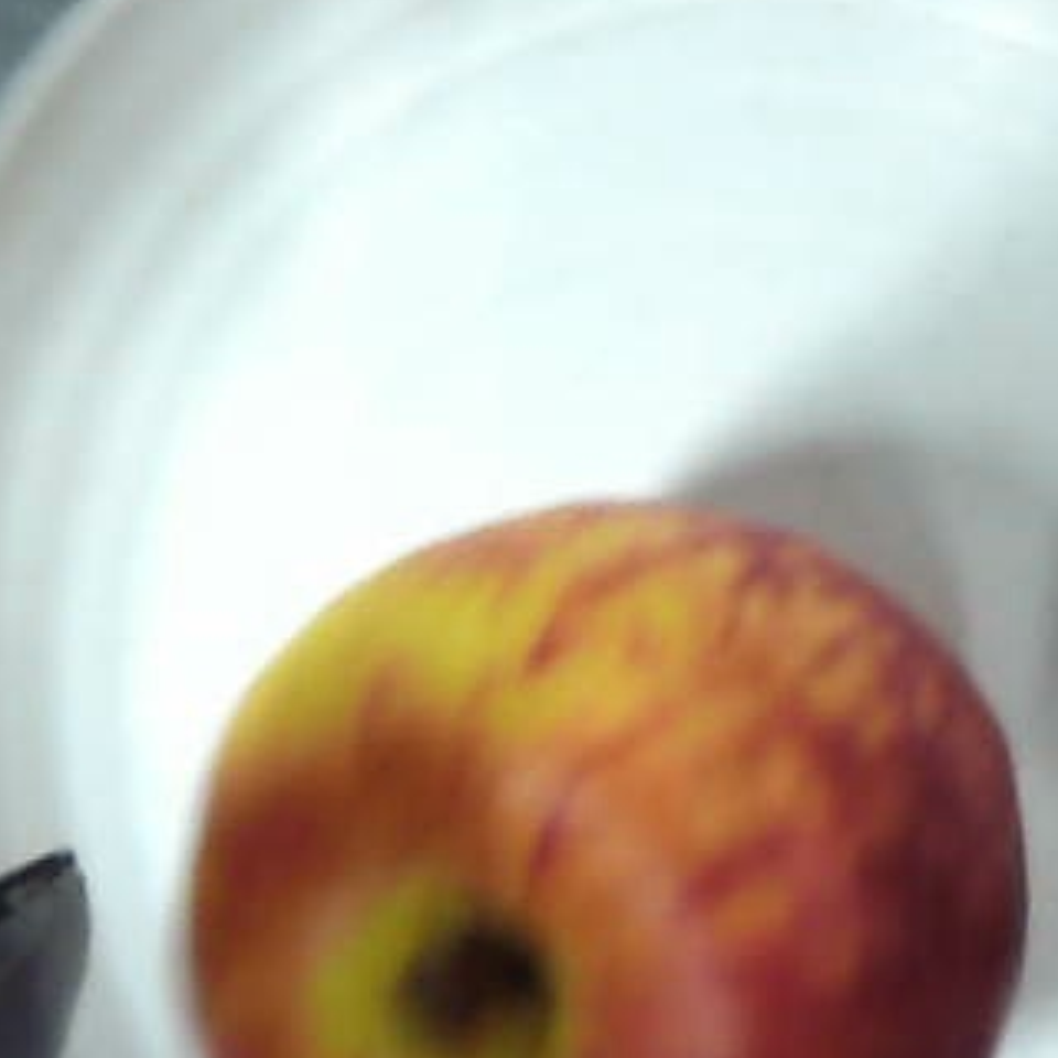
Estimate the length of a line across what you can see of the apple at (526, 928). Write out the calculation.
Actual span ≈ 6.8 cm
Edge pixels: (193, 974), (1019, 862)
Span in the image = √((1019 − 193)² + (974 − 862)²) = 834 px
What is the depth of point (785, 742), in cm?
10.8
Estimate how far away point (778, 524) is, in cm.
16.5
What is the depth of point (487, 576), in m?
0.114
